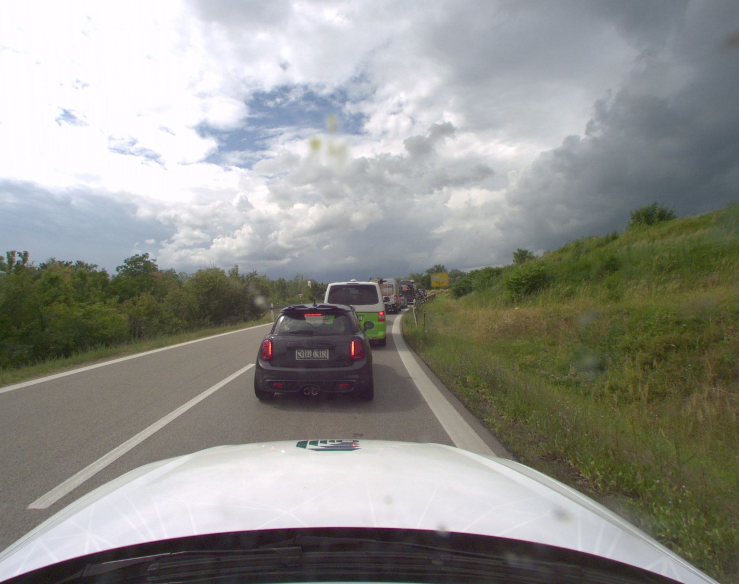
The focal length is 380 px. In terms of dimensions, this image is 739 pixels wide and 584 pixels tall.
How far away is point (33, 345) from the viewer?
12.3 meters

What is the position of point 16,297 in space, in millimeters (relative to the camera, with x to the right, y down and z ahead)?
(-13602, 193, 13177)

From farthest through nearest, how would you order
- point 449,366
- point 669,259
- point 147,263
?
point 147,263
point 669,259
point 449,366

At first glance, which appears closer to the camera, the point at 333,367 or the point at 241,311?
the point at 333,367

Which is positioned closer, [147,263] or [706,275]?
[706,275]

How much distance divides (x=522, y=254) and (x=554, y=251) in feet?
117

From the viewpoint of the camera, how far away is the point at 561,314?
39.8 ft

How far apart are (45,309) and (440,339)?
644 inches

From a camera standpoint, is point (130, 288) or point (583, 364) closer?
point (583, 364)

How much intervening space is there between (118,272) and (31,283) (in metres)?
61.6

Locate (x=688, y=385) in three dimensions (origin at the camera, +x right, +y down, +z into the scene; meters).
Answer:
(4.92, 1.46, 6.72)

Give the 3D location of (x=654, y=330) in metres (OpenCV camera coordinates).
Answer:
(5.65, 0.76, 8.57)

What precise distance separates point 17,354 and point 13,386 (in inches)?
321

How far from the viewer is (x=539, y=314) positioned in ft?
44.8

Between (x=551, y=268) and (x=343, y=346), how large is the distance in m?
22.4

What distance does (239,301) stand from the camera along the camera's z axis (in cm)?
2889

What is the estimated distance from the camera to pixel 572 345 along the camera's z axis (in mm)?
8529

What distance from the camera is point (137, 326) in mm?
19543

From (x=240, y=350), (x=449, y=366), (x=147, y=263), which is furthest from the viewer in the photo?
(x=147, y=263)

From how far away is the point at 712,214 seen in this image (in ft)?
84.1

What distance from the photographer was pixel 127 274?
6662 cm

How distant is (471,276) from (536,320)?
6291cm

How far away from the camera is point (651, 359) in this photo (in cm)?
783
